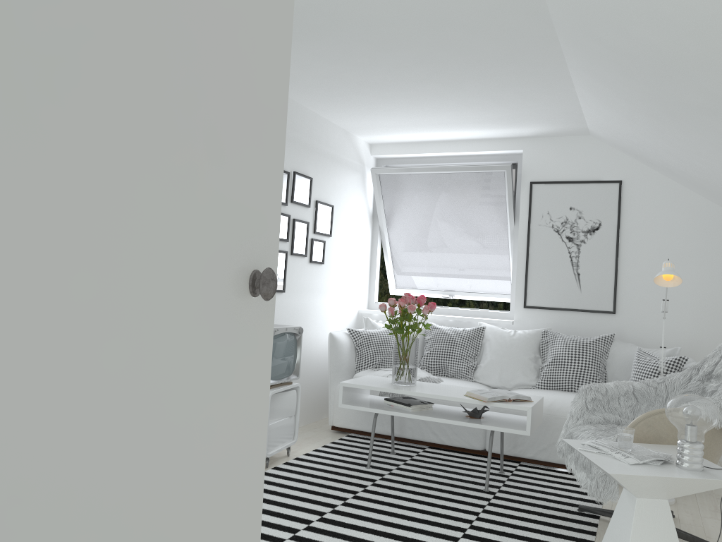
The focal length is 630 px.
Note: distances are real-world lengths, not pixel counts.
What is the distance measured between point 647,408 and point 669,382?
7.4 inches

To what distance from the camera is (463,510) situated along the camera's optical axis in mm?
3254

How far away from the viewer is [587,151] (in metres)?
5.14

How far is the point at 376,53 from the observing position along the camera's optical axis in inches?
143

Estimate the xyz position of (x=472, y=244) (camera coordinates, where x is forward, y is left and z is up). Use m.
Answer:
(5.78, -1.03, 0.24)

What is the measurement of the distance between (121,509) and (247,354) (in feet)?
0.73

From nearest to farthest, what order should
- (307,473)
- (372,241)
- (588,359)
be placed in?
(307,473) < (588,359) < (372,241)

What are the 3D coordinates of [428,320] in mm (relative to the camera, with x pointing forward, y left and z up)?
(5641, -607, -442)

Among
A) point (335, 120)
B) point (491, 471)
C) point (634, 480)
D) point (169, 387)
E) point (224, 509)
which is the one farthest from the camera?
point (335, 120)

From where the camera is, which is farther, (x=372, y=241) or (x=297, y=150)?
(x=372, y=241)

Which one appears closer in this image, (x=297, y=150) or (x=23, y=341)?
(x=23, y=341)

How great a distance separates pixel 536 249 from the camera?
5.27 m

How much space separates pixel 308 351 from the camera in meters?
5.01

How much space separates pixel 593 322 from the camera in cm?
506

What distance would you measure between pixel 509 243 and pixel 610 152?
1.14 meters

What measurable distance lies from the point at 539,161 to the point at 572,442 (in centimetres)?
315

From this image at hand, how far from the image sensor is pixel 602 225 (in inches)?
199

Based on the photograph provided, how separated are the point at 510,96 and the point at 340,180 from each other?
170 centimetres

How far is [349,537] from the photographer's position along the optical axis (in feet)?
9.24

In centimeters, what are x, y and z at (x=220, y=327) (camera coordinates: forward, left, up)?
(72, 16, -6)

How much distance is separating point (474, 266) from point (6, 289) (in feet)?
18.2

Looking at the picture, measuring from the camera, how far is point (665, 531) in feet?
7.88

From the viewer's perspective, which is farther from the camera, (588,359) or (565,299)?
(565,299)
